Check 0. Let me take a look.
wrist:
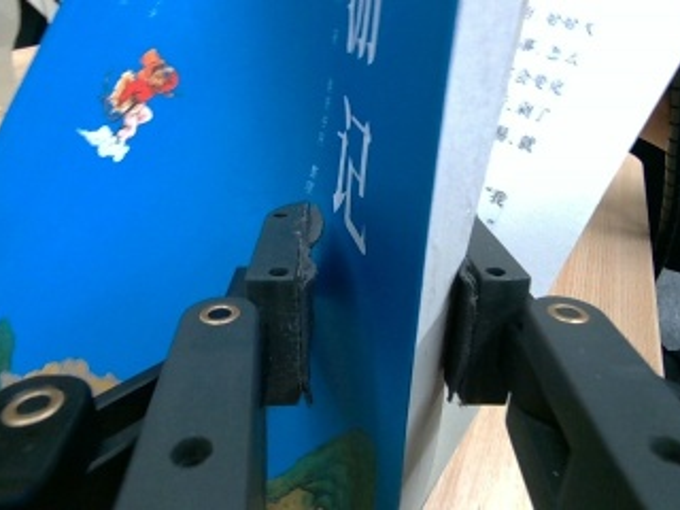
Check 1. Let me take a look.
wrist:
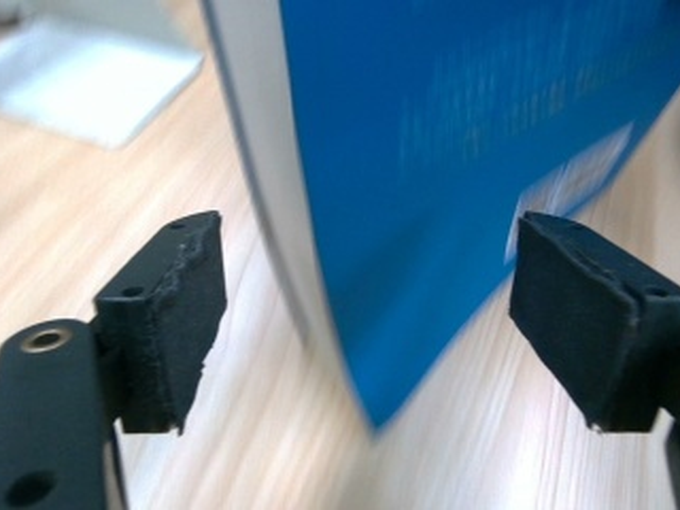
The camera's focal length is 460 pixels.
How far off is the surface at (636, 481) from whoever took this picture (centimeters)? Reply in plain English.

Its depth is about 15.2 cm.

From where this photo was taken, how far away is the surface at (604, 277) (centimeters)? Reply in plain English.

The camera is 7.7 cm from the surface at (604, 277).

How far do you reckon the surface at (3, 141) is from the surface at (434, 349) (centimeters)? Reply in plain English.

approx 24.9 cm

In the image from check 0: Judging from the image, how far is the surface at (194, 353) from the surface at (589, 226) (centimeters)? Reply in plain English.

My estimate is 35.2 cm.

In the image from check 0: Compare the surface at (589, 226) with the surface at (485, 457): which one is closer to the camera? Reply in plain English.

That would be the surface at (485, 457).

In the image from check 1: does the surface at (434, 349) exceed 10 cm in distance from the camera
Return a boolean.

True

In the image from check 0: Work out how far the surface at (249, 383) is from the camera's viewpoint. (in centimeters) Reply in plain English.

About 6.1 cm from the camera.

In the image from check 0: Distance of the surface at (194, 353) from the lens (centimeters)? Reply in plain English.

It's 6.7 cm away.

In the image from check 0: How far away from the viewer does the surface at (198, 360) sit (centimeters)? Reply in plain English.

About 6.6 cm from the camera.

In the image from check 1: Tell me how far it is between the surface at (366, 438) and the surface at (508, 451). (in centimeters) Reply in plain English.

Just about 4.8 cm.

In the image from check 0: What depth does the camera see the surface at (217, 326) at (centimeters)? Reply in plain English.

7.4 cm or so.

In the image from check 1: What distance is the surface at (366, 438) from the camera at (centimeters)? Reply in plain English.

It's 15.8 cm away.

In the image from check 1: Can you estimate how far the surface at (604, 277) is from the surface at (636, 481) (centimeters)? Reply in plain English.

Best guess: 11.6 cm.

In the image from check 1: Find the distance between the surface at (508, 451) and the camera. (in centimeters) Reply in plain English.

The depth is 15.6 cm.

